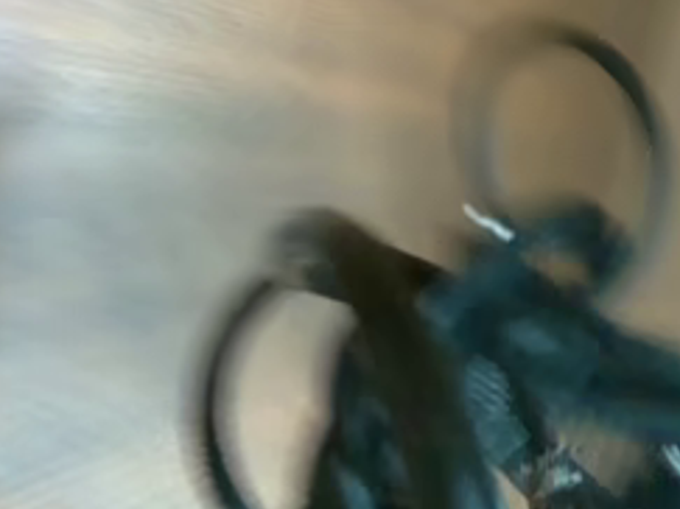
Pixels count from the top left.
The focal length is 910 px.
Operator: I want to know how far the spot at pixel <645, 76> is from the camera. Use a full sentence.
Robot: The depth of the spot at pixel <645, 76> is 838 mm.
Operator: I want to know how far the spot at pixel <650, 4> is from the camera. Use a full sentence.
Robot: The depth of the spot at pixel <650, 4> is 773 mm.
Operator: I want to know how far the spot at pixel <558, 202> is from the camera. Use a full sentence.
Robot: The depth of the spot at pixel <558, 202> is 713 mm.
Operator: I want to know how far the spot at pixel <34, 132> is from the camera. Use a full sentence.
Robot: The depth of the spot at pixel <34, 132> is 256 mm.
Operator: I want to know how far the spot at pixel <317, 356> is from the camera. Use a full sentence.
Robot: The depth of the spot at pixel <317, 356> is 437 mm.
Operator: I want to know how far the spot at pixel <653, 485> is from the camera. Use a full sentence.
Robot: The depth of the spot at pixel <653, 485> is 236 mm.
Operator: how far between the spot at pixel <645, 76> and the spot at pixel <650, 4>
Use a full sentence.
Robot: distance from the spot at pixel <645, 76> to the spot at pixel <650, 4> is roughly 86 mm
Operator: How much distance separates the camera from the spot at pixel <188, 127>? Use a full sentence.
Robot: Seen from the camera, the spot at pixel <188, 127> lies at a depth of 308 mm.
